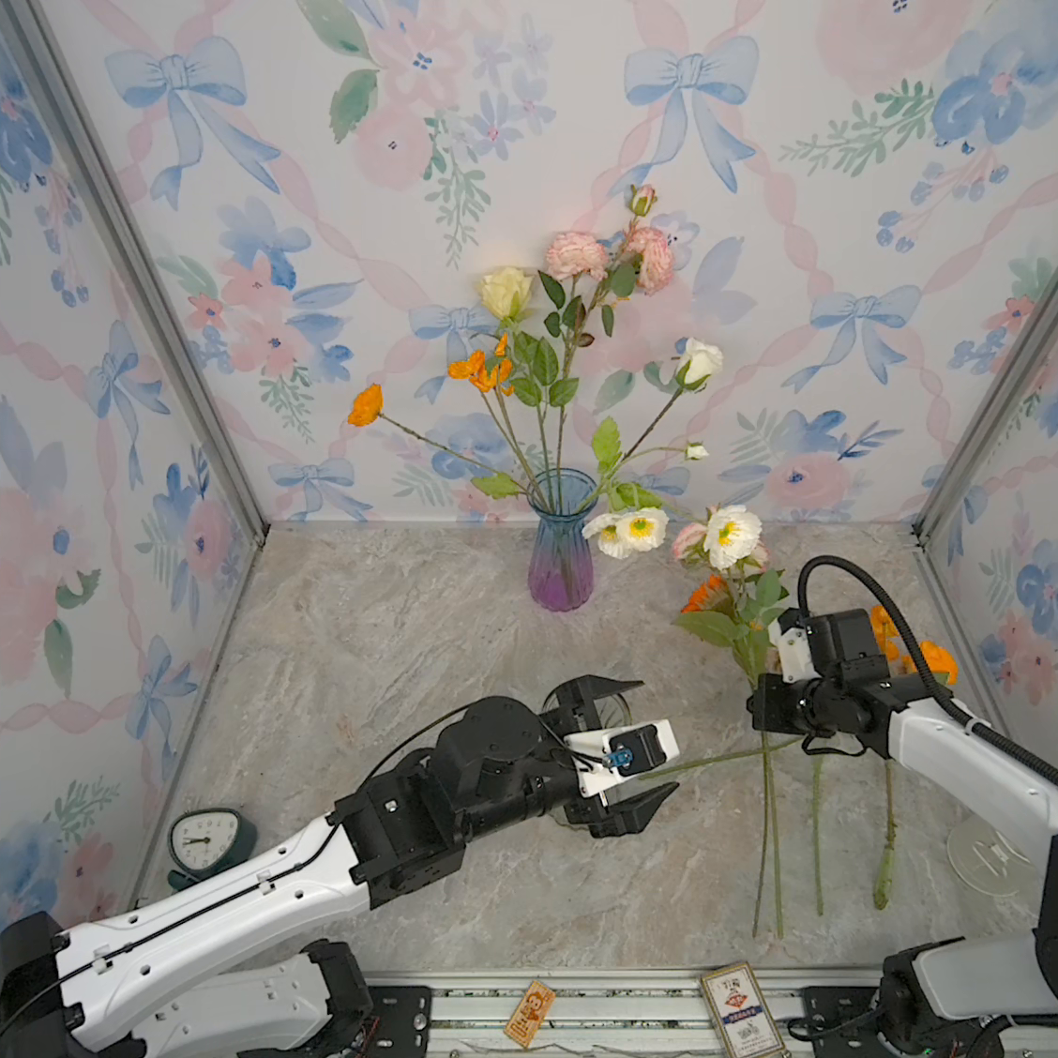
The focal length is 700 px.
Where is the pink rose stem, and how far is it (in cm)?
(581, 281), 90.5 cm
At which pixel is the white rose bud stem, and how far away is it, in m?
(699, 361), 0.836 m
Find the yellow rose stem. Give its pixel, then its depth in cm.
(506, 294), 89.3 cm
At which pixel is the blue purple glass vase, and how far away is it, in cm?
(562, 558), 104.7 cm
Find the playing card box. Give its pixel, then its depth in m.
(745, 1027), 0.741 m
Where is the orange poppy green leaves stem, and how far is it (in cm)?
(887, 856), 85.2 cm
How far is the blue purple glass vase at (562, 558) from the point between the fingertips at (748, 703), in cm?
34.0
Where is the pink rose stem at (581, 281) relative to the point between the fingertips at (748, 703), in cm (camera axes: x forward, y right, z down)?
-0.4, -21.7, -54.6
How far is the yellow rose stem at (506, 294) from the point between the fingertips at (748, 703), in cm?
61.1
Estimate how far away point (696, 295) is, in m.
0.954
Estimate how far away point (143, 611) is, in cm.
91.4
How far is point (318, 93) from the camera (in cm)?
77.4
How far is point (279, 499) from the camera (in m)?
1.231
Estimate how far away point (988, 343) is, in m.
1.004
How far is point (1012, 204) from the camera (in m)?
0.861
